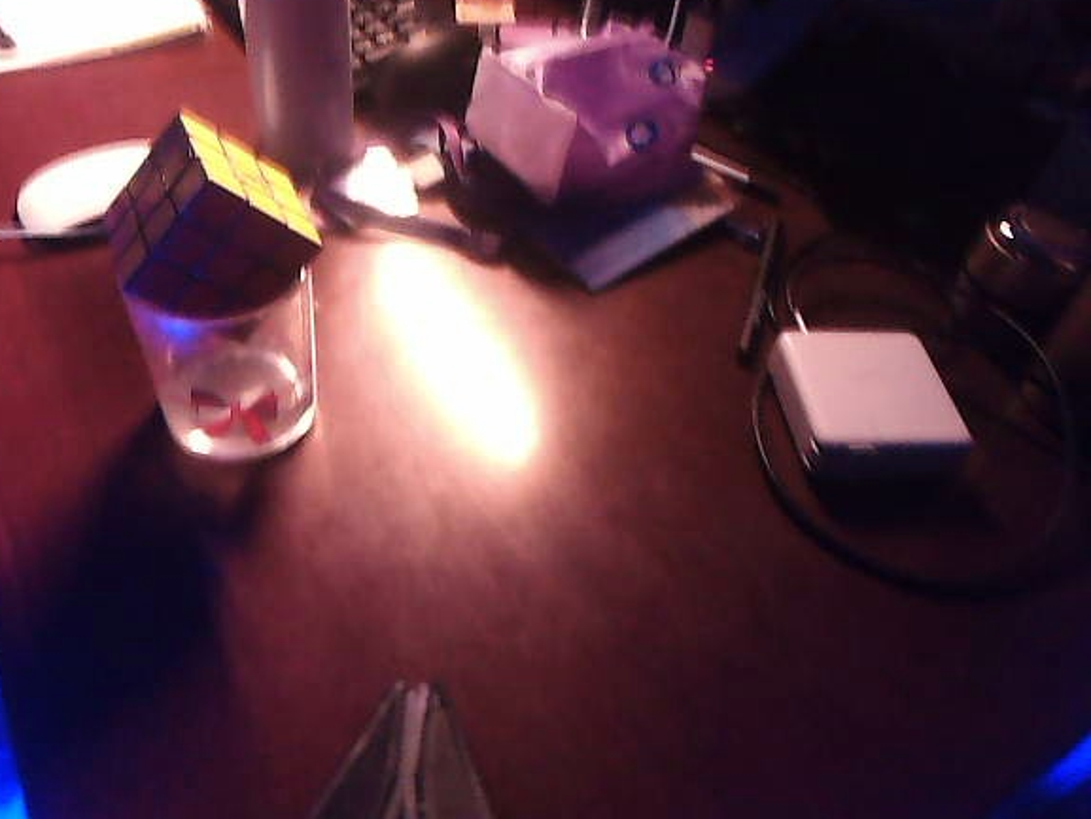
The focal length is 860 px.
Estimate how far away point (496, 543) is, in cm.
39.2
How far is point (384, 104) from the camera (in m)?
0.631
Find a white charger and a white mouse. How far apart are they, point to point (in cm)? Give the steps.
White charger: pixel (870, 411), depth ≈ 42.9 cm
White mouse: pixel (72, 190), depth ≈ 53.4 cm
Offset in the image plane ≈ 46.7 cm
Depth offset = 53.4 − 42.9 = 10.5 cm
Distance = √(offset in the image plane² + depth offset²) = √(46.7² + 10.5²) = 47.9 cm
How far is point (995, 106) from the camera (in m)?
0.586
